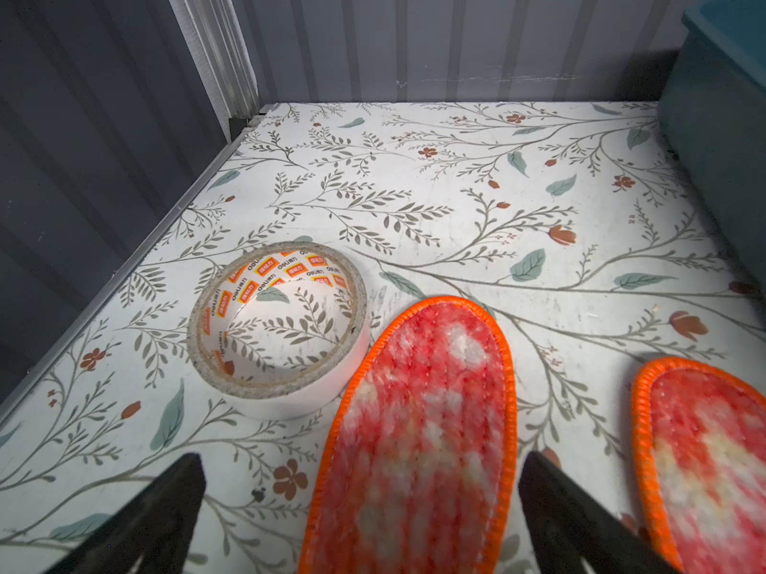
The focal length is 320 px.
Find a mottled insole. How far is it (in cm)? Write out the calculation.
Position in the image: (422, 422)
Endpoints: (329, 436), (505, 442)
Apparent size = sqrt((505 - 329)^2 + (442 - 436)^2) = 176 px
True size ≈ 7.2 cm
Distance from the camera = focal length * true size / apparent size = 320 * 7.2 / 176 = 13.1 cm
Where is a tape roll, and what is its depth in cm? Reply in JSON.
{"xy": [279, 323], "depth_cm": 18.4}
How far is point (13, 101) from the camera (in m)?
0.228
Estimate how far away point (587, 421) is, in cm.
13.7
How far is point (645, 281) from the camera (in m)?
0.174
